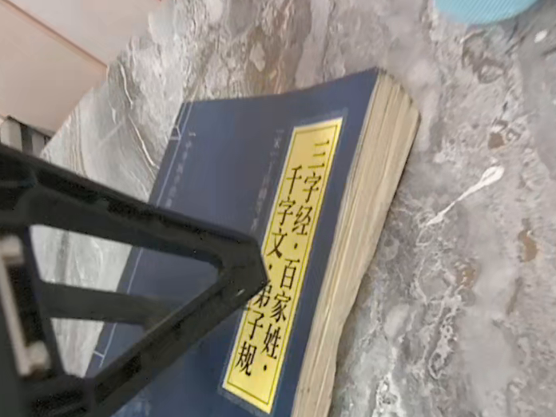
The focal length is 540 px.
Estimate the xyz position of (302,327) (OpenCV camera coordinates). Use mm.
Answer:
(8, 36, 167)

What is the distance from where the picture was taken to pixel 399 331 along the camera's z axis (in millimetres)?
162

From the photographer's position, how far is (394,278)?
0.557ft

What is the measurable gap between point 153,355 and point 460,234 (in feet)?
0.306

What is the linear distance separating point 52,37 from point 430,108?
31.3cm

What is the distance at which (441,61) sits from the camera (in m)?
0.187

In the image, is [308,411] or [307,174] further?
[307,174]

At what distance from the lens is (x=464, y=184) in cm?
16.3

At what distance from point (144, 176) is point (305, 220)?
0.428 ft

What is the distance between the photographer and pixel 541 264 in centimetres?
13.8

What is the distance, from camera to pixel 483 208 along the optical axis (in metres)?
0.156

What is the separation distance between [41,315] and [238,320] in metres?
0.085

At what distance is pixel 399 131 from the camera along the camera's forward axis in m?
0.179

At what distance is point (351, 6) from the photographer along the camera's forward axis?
226mm

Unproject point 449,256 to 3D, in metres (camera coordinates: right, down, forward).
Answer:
(0.053, 0.014, 0.159)

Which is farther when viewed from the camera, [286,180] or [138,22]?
[138,22]

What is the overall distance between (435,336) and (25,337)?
105 millimetres

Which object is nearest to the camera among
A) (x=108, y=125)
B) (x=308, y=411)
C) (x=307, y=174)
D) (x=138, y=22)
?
(x=308, y=411)

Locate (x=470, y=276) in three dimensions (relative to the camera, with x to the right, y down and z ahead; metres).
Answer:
(0.057, 0.019, 0.152)

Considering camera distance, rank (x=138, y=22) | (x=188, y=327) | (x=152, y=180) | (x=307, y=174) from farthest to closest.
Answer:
(x=138, y=22), (x=152, y=180), (x=307, y=174), (x=188, y=327)

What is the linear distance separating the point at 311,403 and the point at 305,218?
5.7cm

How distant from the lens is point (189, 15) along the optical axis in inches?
12.14

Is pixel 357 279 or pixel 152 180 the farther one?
pixel 152 180
